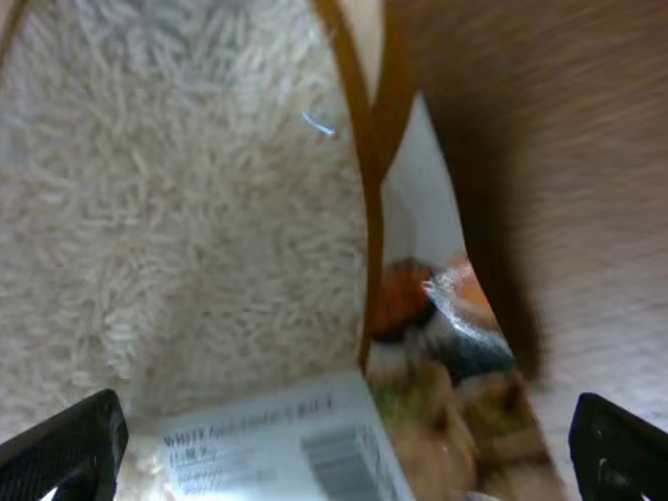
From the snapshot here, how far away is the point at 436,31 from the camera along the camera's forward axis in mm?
100

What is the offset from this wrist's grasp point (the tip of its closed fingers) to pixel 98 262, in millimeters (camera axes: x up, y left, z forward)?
(32, 52, 0)

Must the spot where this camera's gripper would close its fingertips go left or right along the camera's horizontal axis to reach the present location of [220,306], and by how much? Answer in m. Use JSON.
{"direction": "left", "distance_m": 0.025}

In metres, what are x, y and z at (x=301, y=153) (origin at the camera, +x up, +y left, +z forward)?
(0.018, 0.006, 0.082)

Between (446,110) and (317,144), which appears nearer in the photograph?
(317,144)

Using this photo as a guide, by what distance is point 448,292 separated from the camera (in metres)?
0.08

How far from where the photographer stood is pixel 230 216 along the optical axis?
8.8cm

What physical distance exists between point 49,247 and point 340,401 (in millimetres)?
69

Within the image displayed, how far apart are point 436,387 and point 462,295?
0.060 ft

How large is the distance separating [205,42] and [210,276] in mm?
44

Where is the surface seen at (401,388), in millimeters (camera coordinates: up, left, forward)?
(-26, -13, 84)

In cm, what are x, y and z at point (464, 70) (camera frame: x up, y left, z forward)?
(4.0, -2.9, 10.0)

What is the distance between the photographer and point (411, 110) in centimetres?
7.6

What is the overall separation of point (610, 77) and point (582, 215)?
0.098 feet

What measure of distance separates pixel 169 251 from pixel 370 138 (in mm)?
46

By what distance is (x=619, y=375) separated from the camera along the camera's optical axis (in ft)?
0.34

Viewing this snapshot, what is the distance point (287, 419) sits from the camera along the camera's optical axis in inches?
3.49

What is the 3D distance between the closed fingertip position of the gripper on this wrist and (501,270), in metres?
0.05

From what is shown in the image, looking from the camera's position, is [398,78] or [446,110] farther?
[446,110]

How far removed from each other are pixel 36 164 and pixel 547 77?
11.1 centimetres

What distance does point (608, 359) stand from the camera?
0.340 feet

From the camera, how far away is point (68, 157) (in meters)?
0.09

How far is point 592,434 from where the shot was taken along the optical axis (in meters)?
0.09
